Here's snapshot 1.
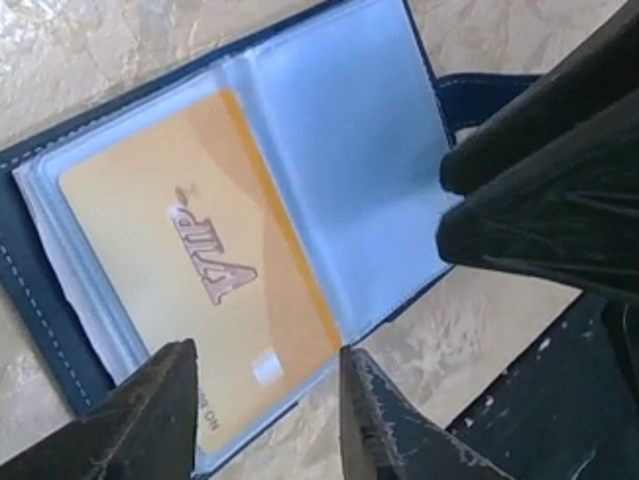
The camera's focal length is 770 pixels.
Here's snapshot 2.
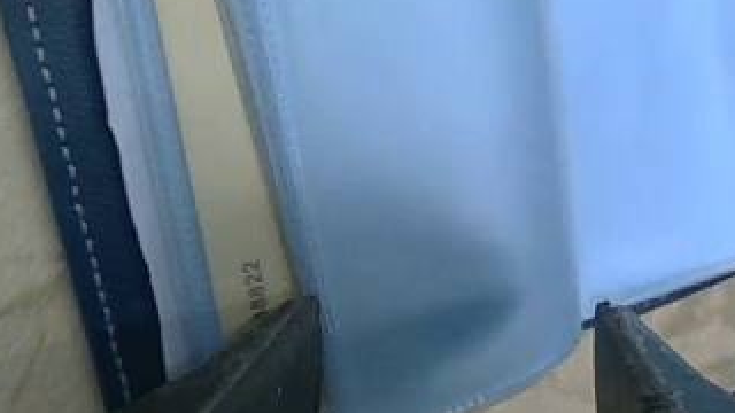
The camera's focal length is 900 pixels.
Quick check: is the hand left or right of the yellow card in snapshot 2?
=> Right.
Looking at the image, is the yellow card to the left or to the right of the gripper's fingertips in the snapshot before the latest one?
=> Left.
